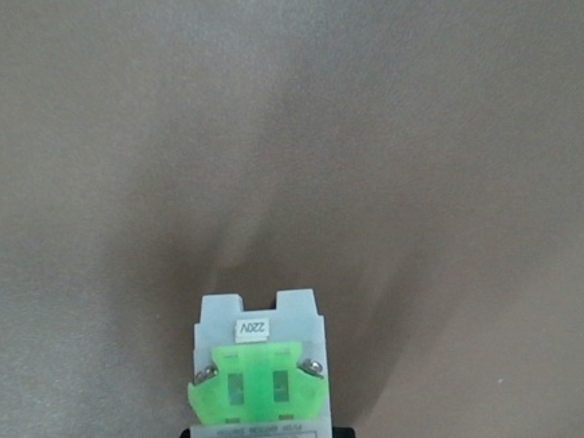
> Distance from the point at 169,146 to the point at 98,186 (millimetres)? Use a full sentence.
The point at 98,186 and the point at 169,146 are 23 millimetres apart.
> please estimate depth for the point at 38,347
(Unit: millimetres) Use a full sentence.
The z-distance from the camera to the point at 38,347 is 151 millimetres.
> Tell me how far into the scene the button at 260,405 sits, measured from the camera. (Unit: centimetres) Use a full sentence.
The range from the camera to the button at 260,405 is 14 centimetres.
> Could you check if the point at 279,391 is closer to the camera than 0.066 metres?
nope
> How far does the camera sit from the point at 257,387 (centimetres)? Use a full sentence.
The point at 257,387 is at a depth of 14 centimetres.
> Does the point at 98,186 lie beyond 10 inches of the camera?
nope
